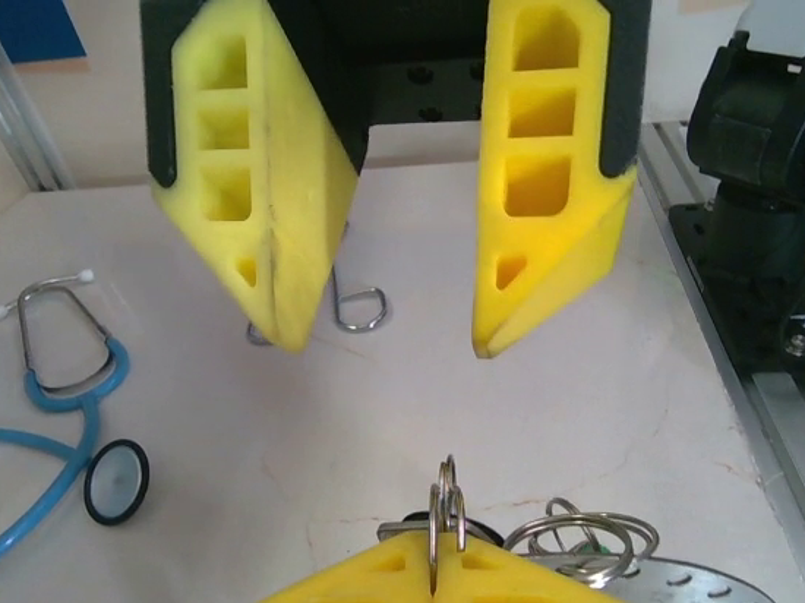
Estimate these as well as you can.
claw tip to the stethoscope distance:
0.288 m
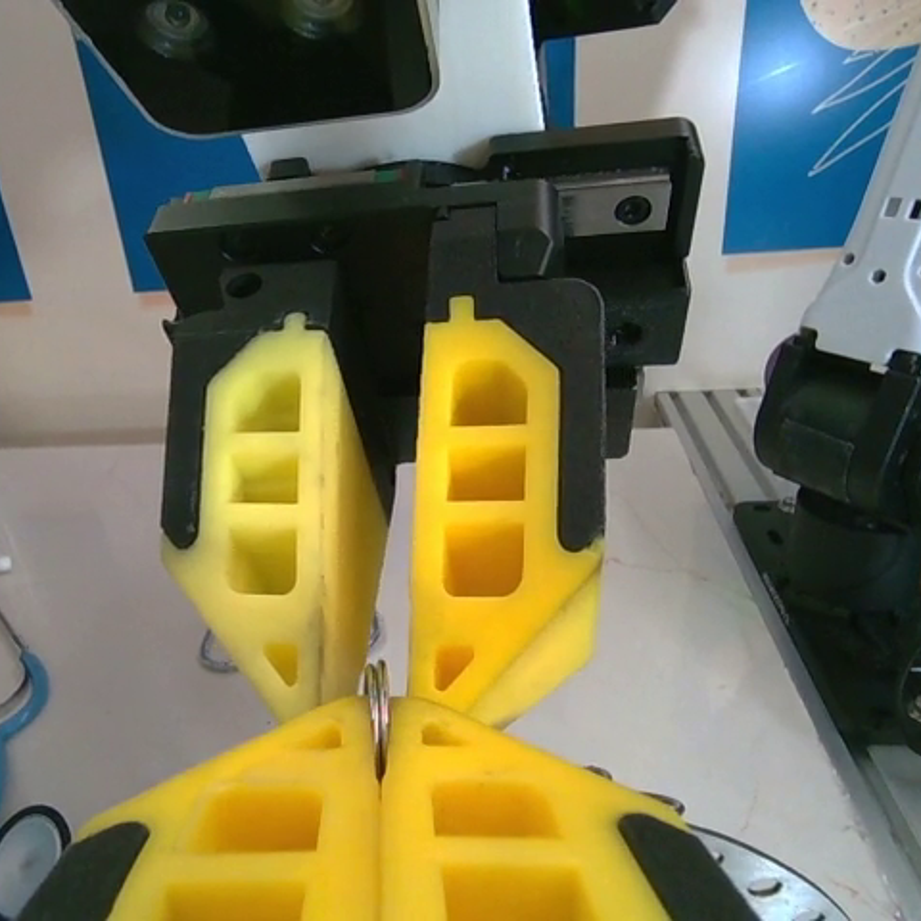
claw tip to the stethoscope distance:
0.303 m
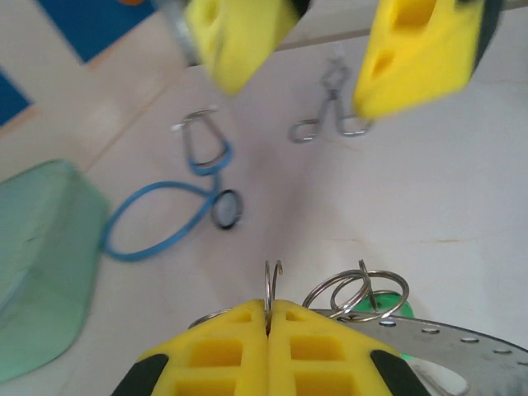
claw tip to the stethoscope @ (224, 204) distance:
0.289 m
